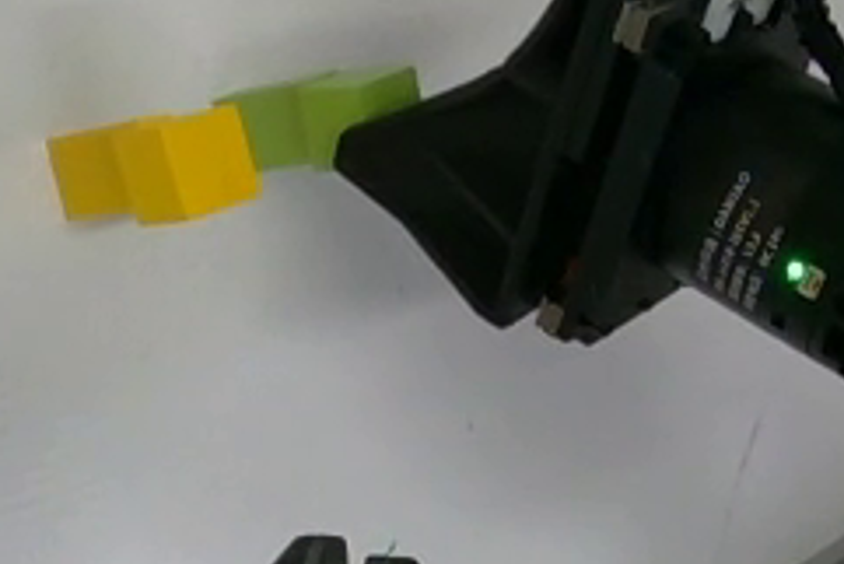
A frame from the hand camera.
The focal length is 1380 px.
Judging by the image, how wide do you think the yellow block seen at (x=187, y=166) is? 1.3 inches
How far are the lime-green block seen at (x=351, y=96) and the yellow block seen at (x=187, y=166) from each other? 2.4 inches
